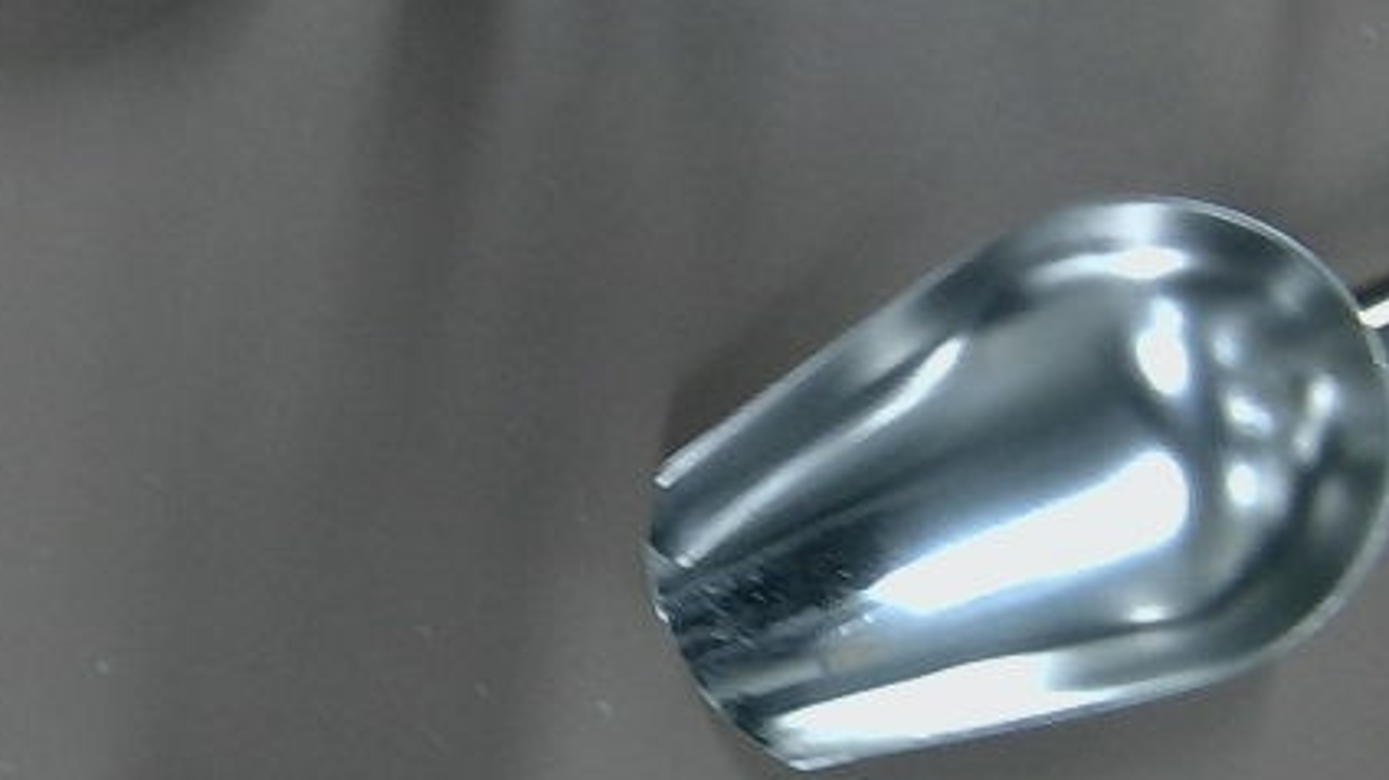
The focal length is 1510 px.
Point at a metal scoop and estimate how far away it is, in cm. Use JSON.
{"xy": [1092, 470], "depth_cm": 31.1}
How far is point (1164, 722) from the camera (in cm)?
33.0
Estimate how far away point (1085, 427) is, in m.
0.31
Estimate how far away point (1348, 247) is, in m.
0.33
